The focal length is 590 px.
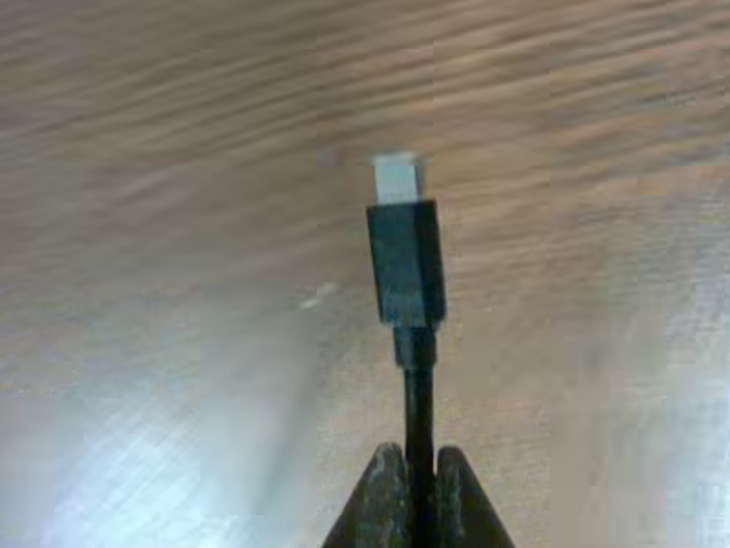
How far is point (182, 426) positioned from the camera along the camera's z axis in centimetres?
14.8

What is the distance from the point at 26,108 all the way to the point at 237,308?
0.213 feet

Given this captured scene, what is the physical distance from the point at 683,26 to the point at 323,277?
85mm

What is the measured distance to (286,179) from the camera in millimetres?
126

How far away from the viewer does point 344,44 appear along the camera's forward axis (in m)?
0.115

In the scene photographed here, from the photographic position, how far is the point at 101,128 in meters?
0.135

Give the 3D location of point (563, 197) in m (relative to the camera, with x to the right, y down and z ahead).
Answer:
(0.038, -0.015, 0.111)

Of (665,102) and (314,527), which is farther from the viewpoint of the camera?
(314,527)

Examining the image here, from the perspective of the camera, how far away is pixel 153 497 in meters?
0.156

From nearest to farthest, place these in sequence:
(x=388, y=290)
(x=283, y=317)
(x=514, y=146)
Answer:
(x=388, y=290) → (x=514, y=146) → (x=283, y=317)

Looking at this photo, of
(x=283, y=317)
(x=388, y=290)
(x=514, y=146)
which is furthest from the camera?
(x=283, y=317)

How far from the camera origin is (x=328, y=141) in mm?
121

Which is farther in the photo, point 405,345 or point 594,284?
point 594,284

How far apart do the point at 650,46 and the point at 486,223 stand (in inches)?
1.73

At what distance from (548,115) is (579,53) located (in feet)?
0.040

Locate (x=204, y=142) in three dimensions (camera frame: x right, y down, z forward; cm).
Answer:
(-3.4, -2.8, 12.9)

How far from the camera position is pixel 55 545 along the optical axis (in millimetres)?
169

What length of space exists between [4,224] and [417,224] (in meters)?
0.111

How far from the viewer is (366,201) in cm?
12.2

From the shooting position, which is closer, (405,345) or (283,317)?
(405,345)

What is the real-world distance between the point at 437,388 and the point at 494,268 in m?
0.030

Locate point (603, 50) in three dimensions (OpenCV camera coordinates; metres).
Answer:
(0.043, -0.041, 0.103)

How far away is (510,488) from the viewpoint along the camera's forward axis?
0.422 feet
